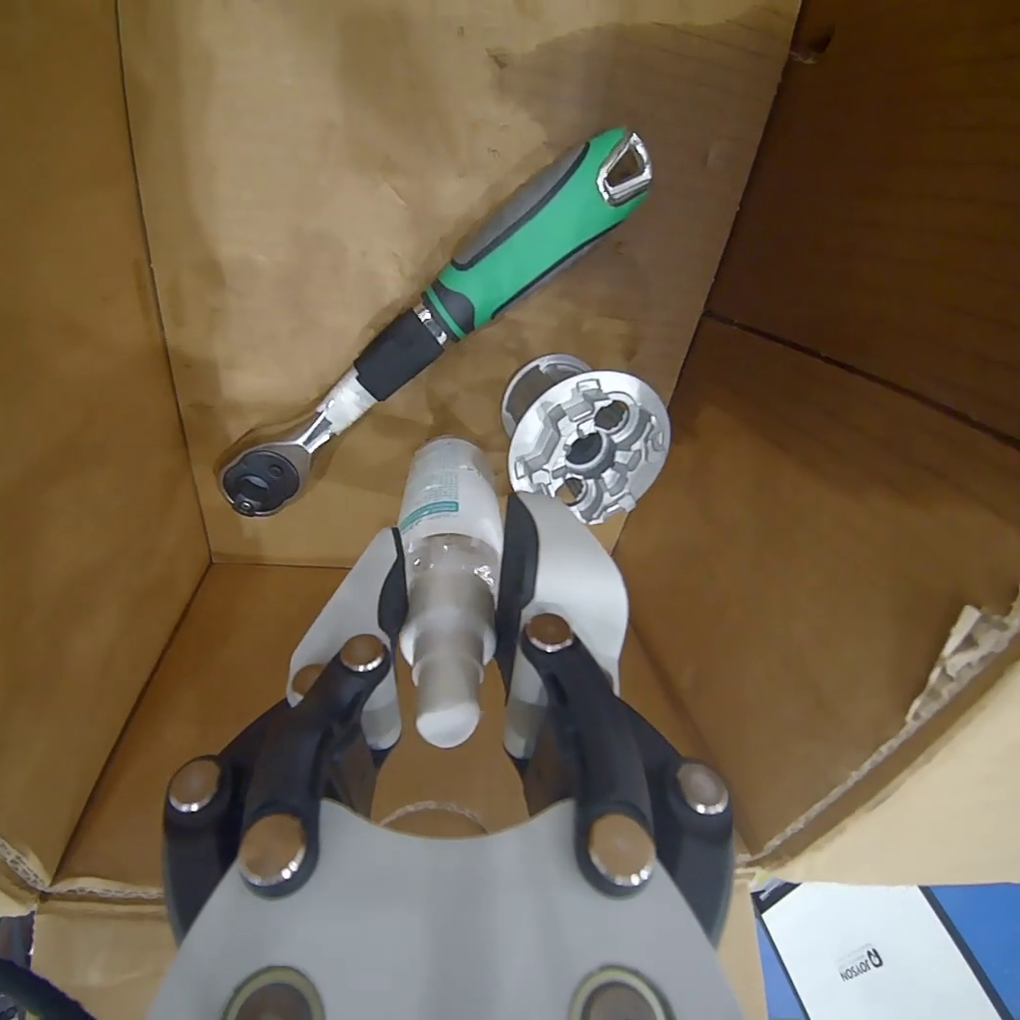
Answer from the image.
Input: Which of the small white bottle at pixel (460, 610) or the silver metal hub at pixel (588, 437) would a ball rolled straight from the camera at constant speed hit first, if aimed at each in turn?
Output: The small white bottle
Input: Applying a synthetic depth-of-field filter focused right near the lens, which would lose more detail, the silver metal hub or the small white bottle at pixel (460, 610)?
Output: The silver metal hub
